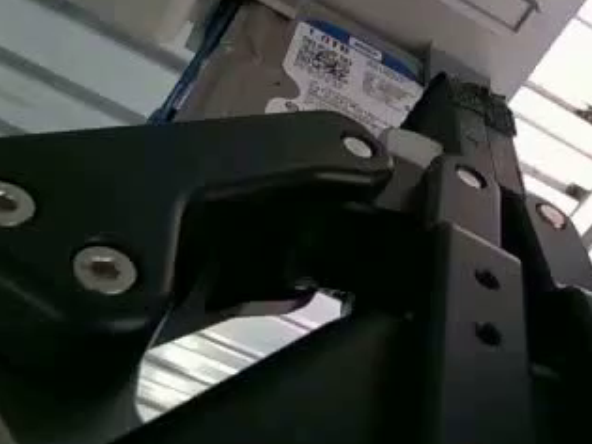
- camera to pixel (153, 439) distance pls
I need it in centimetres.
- 6.7 cm
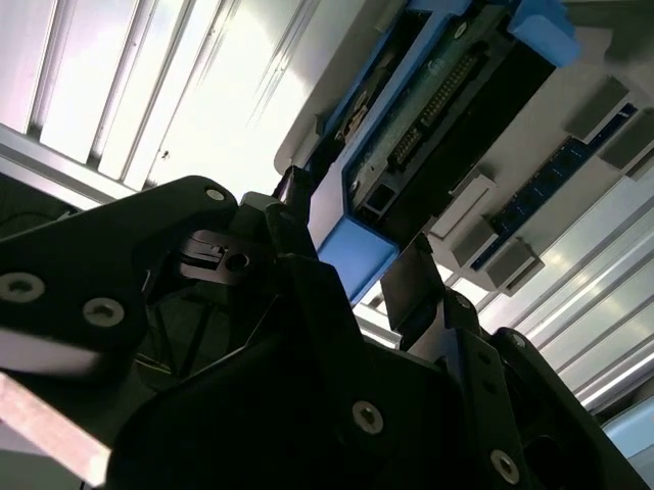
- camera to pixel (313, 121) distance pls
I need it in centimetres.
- 26.1 cm
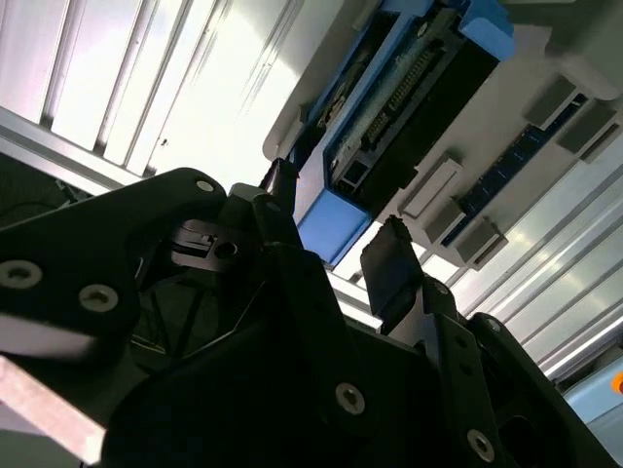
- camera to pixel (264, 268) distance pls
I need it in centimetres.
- 9.2 cm
